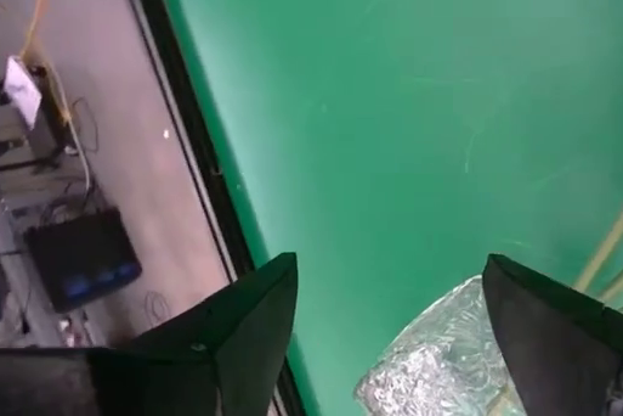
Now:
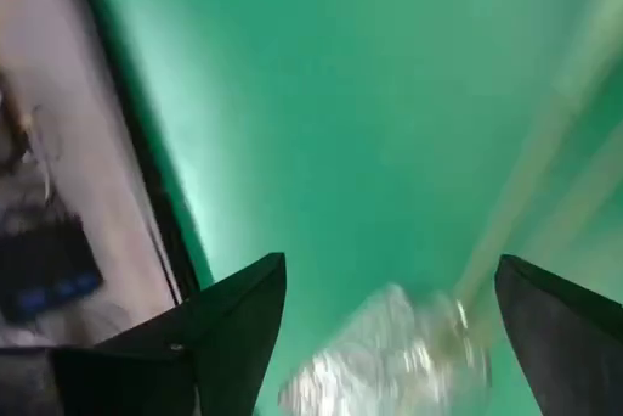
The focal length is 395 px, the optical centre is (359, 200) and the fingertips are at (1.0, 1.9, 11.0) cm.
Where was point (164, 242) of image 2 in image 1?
[220, 226]
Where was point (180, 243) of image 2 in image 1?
[237, 227]
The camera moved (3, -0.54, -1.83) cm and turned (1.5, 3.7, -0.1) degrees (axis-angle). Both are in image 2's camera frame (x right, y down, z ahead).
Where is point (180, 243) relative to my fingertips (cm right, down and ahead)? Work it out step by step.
Same point in image 1: (237, 227)
Lens distortion: small
With the camera's turn undone = (237, 227) rotated by (-1.5, -3.7, 0.1) degrees = (208, 238)
Parallax in x = 208 - 180 = 28 px
Pixels from centre = 208 - 359 = -151 px
Depth = (focal length * move right - pixels from centre * move ahead) / parallax = (395 * 3 - (-151) * (-1.83)) / 28 = (1185 - 276.33) / 28 = 908.67 / 28 = 32.5 cm
Right of the camera ~ -14.9 cm
Down from the camera ~ 3.6 cm
From the fingertips = (right, down, depth) - fingertips = (-14.9, 3.6, 32.5) - (1.0, 1.9, 11.0) = (-15.9, 1.7, 21.5) cm
Between the fingers? no
